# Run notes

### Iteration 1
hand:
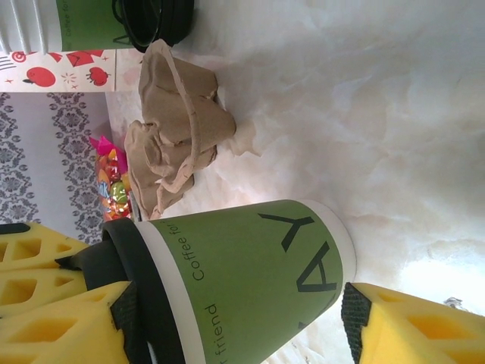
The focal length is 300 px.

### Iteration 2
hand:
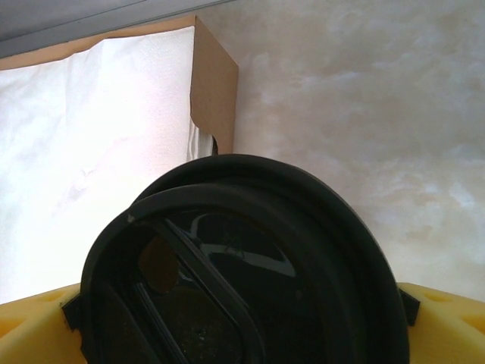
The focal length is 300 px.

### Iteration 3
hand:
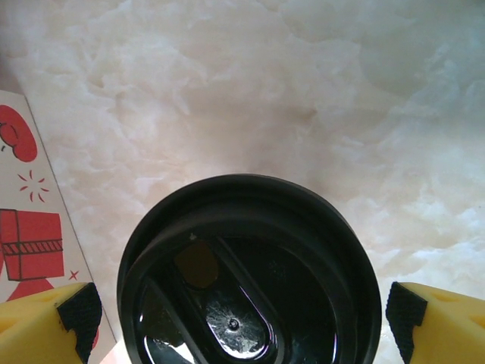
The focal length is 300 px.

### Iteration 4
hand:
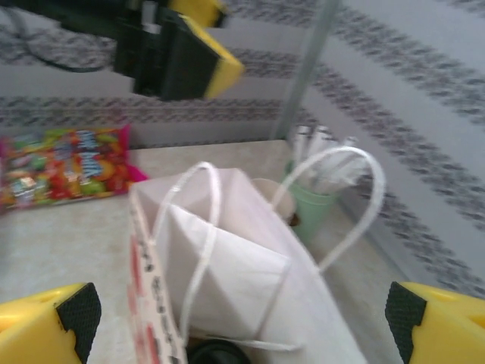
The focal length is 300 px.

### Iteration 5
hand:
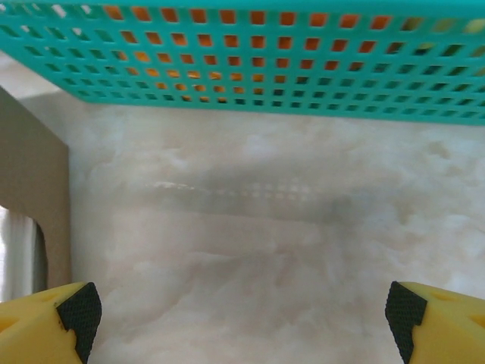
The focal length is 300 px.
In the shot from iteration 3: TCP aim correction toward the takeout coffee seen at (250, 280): right 0.2 cm; up 1.1 cm
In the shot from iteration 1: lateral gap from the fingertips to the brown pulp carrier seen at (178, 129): left 6.0 cm
